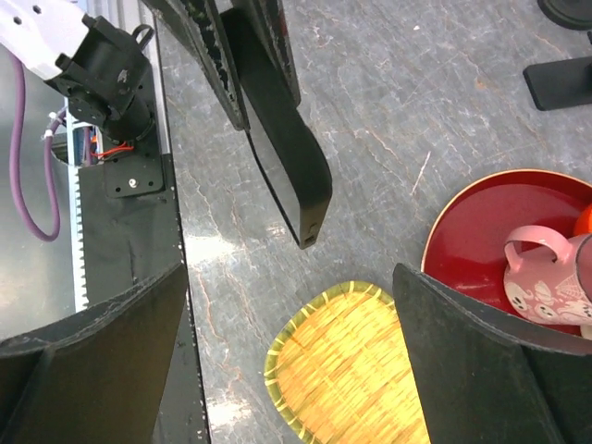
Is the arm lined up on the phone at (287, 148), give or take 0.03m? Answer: Nope.
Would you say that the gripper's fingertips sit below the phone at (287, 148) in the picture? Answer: Yep.
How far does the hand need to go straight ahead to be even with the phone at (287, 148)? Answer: 0.007m.
